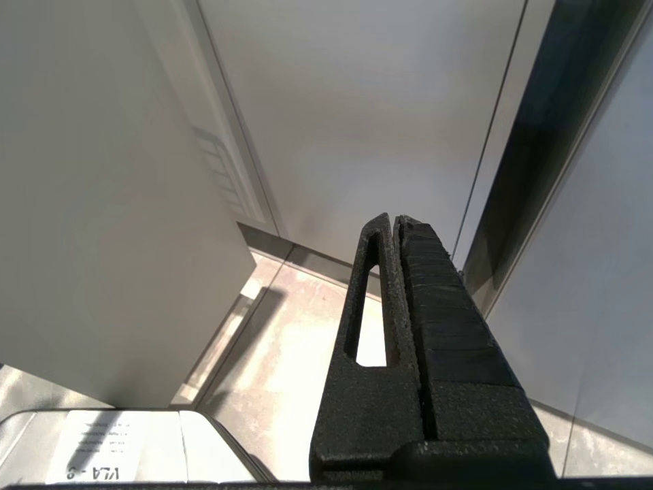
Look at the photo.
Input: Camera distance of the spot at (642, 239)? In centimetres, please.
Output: 32.6 centimetres
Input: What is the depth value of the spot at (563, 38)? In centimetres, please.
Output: 33.1 centimetres
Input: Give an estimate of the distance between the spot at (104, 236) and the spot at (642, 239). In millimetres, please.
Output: 496 millimetres
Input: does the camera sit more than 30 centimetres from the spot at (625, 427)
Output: yes
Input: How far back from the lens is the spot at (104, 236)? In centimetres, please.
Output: 46.0 centimetres
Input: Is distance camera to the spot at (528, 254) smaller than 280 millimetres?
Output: no
